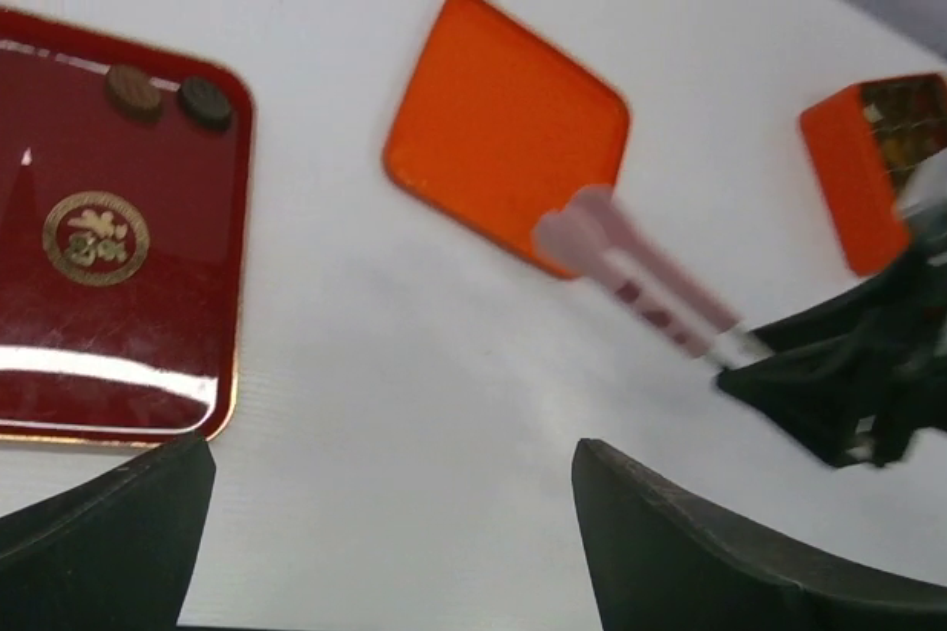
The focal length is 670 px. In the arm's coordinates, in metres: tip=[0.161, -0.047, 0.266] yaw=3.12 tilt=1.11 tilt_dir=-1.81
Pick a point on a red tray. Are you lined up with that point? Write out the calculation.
Red tray: at (55, 343)
Going straight down, the gripper lands at: (229, 476)
Offset right in the picture ≈ -0.098 m
Offset up in the picture ≈ 0.071 m
Picture right, in the arm's axes = (cos(yaw), sin(yaw)) = (cos(3.12), sin(3.12)) = (-1.000, 0.022)
Picture up, in the arm's axes = (-sin(yaw), cos(yaw)) = (-0.022, -1.000)
Move = offset right * picture right + offset up * picture up = -0.098 * (-1.000, 0.022) + 0.071 * (-0.022, -1.000) = (0.096, -0.073) m
New position = tip + move = (0.161, -0.047) + (0.096, -0.073) = (0.257, -0.120) m
Distance to move = sqrt(0.096^2 + (-0.073)^2) = 0.121 m
Lined up (within 0.02 m)? 0.121 >= 0.02, so no
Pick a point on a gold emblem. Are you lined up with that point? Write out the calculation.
Gold emblem: at (97, 230)
Going straight down, the gripper lands at: (229, 476)
Offset right in the picture ≈ -0.082 m
Offset up in the picture ≈ 0.138 m
Picture right, in the arm's axes = (cos(yaw), sin(yaw)) = (cos(3.12), sin(3.12)) = (-1.000, 0.022)
Picture up, in the arm's axes = (-sin(yaw), cos(yaw)) = (-0.022, -1.000)
Move = offset right * picture right + offset up * picture up = -0.082 * (-1.000, 0.022) + 0.138 * (-0.022, -1.000) = (0.079, -0.140) m
New position = tip + move = (0.161, -0.047) + (0.079, -0.140) = (0.240, -0.187) m
Distance to move = sqrt(0.079^2 + (-0.140)^2) = 0.161 m
Lined up (within 0.02 m)? 0.161 >= 0.02, so no
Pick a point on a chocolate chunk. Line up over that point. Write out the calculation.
Chocolate chunk: at (204, 103)
Going straight down, the gripper lands at: (229, 476)
Offset right in the picture ≈ -0.029 m
Offset up in the picture ≈ 0.226 m
Picture right, in the arm's axes = (cos(yaw), sin(yaw)) = (cos(3.12), sin(3.12)) = (-1.000, 0.022)
Picture up, in the arm's axes = (-sin(yaw), cos(yaw)) = (-0.022, -1.000)
Move = offset right * picture right + offset up * picture up = -0.029 * (-1.000, 0.022) + 0.226 * (-0.022, -1.000) = (0.024, -0.227) m
New position = tip + move = (0.161, -0.047) + (0.024, -0.227) = (0.185, -0.274) m
Distance to move = sqrt(0.024^2 + (-0.227)^2) = 0.228 m
Lined up to begin with (within 0.02 m)? 0.228 >= 0.02, so no
